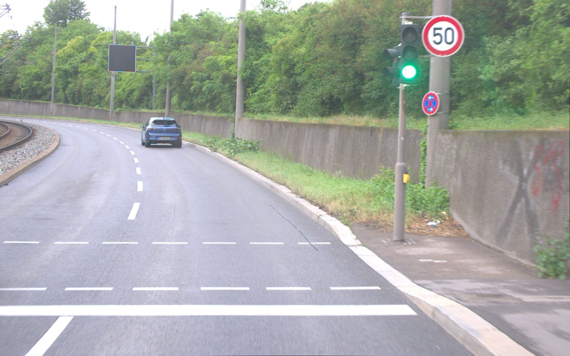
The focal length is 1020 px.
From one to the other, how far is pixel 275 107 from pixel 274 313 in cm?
3589

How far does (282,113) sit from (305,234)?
24.4 m

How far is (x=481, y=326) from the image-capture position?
320 inches

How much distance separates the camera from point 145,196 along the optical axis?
22420mm

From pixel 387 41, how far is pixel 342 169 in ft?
13.9

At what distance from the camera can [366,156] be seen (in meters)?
24.3

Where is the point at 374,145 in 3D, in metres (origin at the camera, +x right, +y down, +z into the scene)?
(2.13, -0.67, 23.64)

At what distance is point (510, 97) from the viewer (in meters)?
17.8

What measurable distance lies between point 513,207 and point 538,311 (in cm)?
479

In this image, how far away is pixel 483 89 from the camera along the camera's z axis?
20.6m

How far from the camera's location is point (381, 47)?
23.9 m

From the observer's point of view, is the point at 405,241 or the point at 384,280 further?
the point at 405,241

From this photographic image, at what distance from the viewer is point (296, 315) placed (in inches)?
363

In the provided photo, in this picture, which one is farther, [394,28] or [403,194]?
[394,28]

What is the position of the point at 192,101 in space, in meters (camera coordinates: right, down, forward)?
(-6.54, -5.21, 73.29)

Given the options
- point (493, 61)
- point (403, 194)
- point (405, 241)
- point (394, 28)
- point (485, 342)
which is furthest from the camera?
point (394, 28)

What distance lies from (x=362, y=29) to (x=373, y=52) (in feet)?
6.83

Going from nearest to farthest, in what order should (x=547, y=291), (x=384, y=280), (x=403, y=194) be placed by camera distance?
(x=547, y=291)
(x=384, y=280)
(x=403, y=194)

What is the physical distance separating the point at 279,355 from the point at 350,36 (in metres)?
20.0

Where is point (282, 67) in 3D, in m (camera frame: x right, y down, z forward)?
(-0.02, -3.94, 37.62)

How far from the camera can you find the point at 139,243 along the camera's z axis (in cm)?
1466

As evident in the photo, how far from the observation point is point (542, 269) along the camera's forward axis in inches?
485

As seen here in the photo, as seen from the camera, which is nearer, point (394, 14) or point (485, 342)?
point (485, 342)
